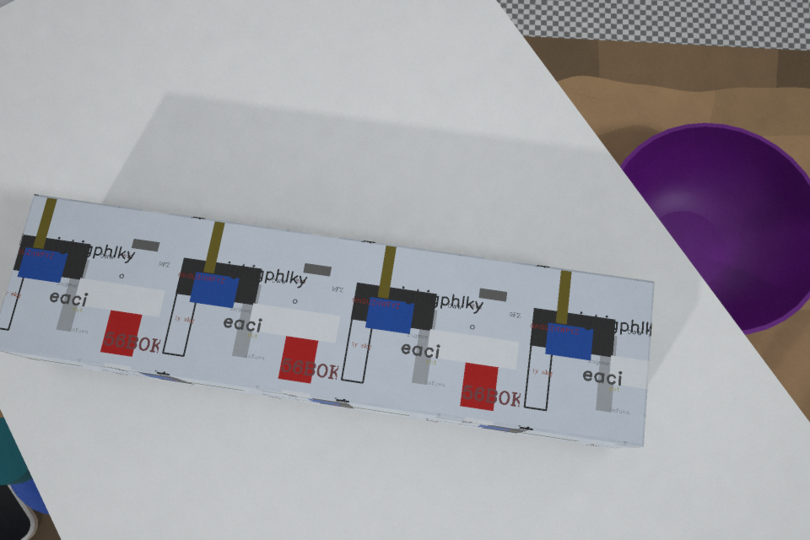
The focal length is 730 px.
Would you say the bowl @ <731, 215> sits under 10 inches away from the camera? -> No
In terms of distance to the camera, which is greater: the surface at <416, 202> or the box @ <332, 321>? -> The surface at <416, 202>
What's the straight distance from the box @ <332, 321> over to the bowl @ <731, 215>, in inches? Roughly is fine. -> Approximately 17 inches
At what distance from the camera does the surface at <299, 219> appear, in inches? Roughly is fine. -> Approximately 10 inches
